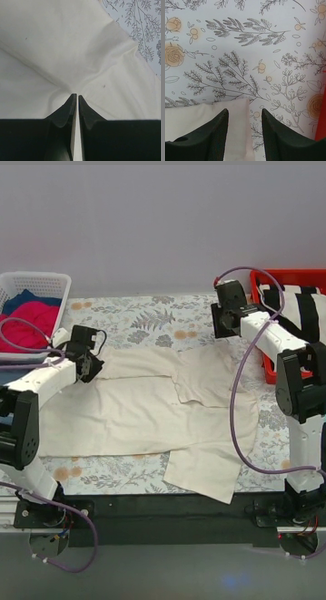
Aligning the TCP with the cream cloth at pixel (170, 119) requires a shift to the left.
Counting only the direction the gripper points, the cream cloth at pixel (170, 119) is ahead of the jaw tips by 20 mm.
